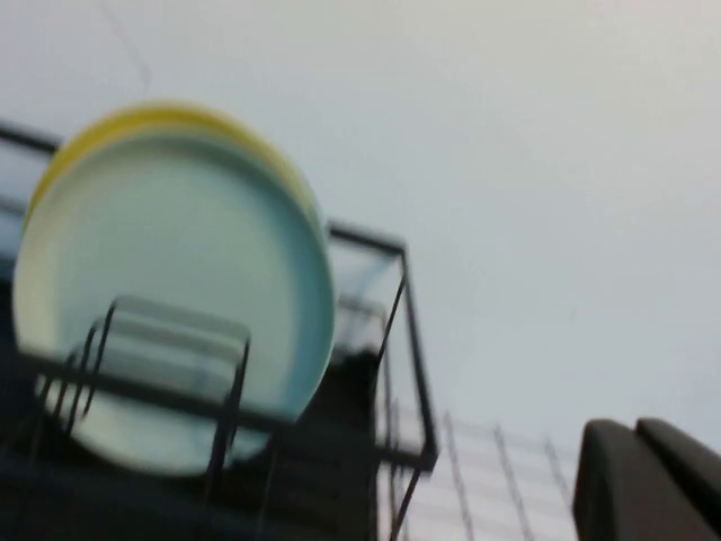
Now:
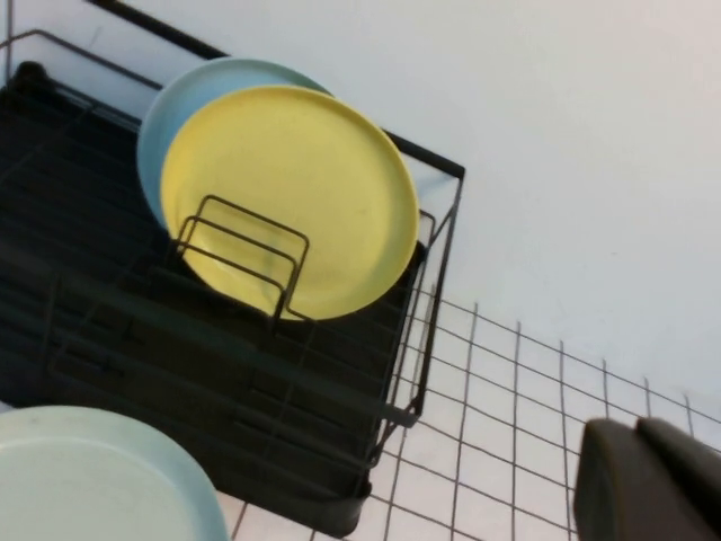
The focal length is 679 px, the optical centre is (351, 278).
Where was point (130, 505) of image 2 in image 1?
out of view
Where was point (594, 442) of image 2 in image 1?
on the gripper
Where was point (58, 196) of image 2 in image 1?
out of view
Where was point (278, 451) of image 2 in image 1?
out of view
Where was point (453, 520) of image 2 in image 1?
out of view
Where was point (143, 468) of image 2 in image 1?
out of view
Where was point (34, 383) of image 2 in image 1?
out of view
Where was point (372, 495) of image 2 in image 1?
out of view
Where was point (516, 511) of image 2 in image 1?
out of view
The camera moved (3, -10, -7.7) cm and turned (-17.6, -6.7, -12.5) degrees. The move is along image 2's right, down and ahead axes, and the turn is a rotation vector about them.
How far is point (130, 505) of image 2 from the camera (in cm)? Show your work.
Same point in image 1: out of view, so can't triangulate
Depth by eye ≈ 40.6 cm
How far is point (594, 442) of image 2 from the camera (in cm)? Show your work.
Same point in image 1: it moves with the camera, so can't triangulate
Depth by eye ≈ 10.7 cm
